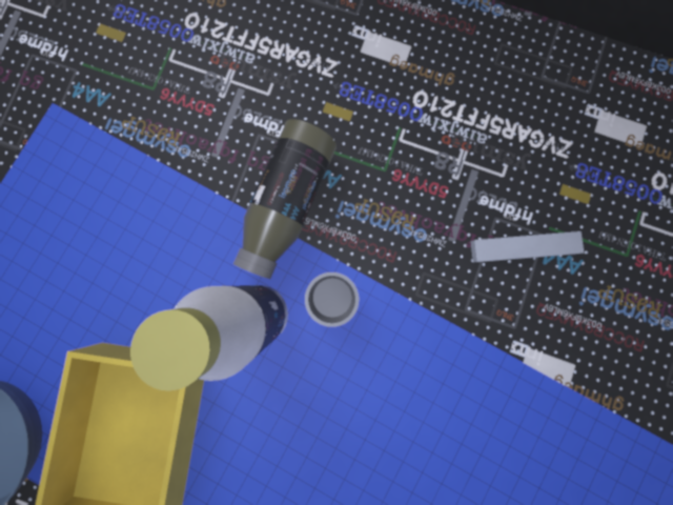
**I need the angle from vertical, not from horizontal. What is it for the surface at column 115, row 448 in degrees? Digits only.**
90

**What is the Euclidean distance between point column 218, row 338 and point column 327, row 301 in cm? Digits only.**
14

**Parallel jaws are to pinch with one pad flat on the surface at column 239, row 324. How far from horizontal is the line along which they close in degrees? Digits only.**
19

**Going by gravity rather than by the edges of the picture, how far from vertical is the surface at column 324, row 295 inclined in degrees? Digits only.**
90

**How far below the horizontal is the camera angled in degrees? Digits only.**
85

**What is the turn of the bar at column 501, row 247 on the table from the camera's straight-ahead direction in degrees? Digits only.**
87

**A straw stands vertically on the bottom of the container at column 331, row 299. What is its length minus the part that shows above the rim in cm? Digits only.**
3

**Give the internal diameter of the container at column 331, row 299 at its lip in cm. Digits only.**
3

